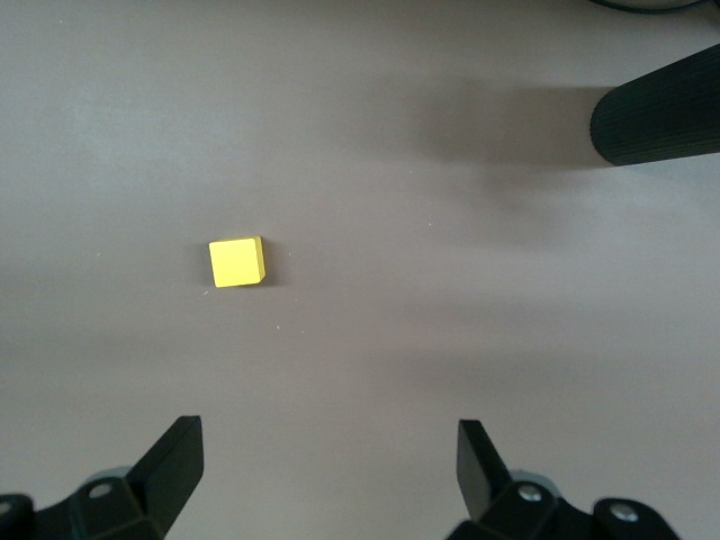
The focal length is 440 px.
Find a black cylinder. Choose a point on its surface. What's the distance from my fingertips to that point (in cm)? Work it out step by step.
Where the fingertips would meet: at (334, 430), depth: about 16.4 cm
Black cylinder: at (658, 117), depth: about 40.2 cm
Ahead = object depth - fingertip depth = 40.2 - 16.4 = 23.8 cm
Right of the fingertips: about 28.7 cm
Down from the fingertips: about -20.4 cm
Total distance = sqrt(ahead^2 + right^2 + down^2) = sqrt(23.8^2 + 28.7^2 + (-20.4)^2) = 42.5 cm
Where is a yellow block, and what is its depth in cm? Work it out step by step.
Pixel: (239, 263)
Edge pixels: (212, 264), (262, 259)
Size in the image = sqrt((262 - 212)^2 + (264 - 259)^2) = 50 px
True size: about 5.4 cm
Distance = focal length * true size / size in the image = 440 * 5.4 / 50 = 47.5 cm
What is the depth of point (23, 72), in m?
0.47
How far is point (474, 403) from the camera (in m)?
0.57
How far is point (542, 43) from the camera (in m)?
0.51
